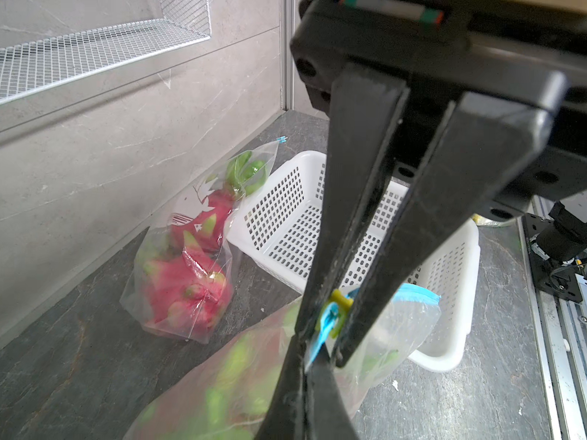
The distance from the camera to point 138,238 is 49.8 cm.
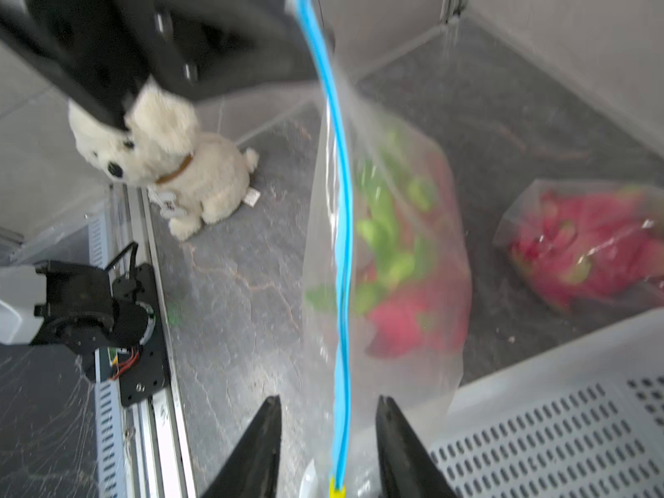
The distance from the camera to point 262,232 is 44.6 cm.
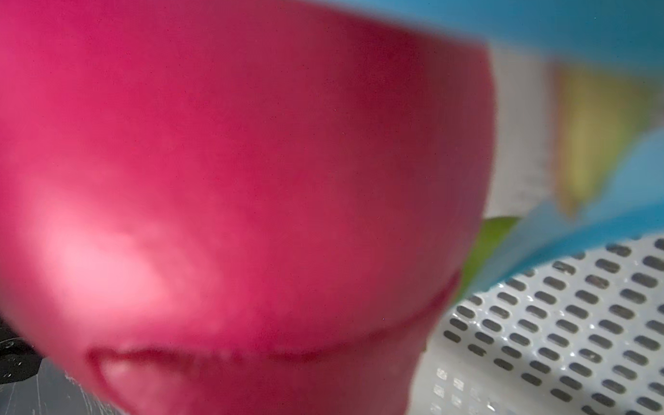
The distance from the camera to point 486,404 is 22.2 cm.
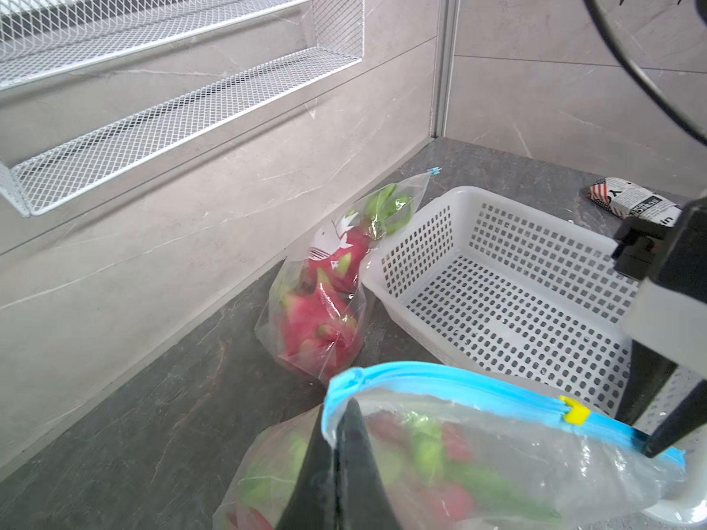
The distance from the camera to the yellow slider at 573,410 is 15.9 cm.
